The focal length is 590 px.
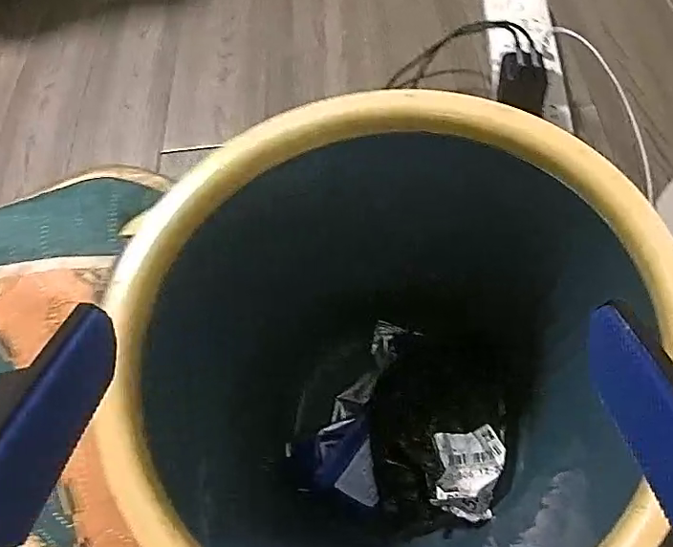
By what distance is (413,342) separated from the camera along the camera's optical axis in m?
0.445

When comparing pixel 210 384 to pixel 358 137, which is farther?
pixel 210 384

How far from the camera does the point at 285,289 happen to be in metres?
0.364

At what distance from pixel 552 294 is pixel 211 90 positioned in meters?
0.460

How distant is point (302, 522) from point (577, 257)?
0.790ft

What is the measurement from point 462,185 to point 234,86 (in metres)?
0.412

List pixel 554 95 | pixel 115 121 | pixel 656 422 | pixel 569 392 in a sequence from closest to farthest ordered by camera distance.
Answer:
pixel 656 422
pixel 569 392
pixel 554 95
pixel 115 121

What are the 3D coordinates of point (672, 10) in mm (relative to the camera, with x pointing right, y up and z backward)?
(408, 297, -569)

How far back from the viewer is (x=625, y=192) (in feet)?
0.788

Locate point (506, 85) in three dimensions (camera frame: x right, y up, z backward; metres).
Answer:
(0.157, 0.169, -0.504)

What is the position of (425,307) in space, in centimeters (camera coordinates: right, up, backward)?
(6.5, -2.6, -43.0)

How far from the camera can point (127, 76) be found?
2.159 feet

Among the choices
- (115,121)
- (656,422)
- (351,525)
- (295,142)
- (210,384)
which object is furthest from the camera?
(115,121)

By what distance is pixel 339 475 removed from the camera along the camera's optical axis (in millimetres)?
408

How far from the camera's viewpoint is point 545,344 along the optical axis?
1.224 feet

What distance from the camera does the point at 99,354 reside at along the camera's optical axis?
107 millimetres

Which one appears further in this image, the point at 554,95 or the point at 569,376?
the point at 554,95

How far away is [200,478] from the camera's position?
10.83 inches

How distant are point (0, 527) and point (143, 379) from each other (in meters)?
0.182

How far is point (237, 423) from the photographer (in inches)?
14.14

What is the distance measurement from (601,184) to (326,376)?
0.286m

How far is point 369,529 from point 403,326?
6.25 inches

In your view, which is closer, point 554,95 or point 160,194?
point 160,194
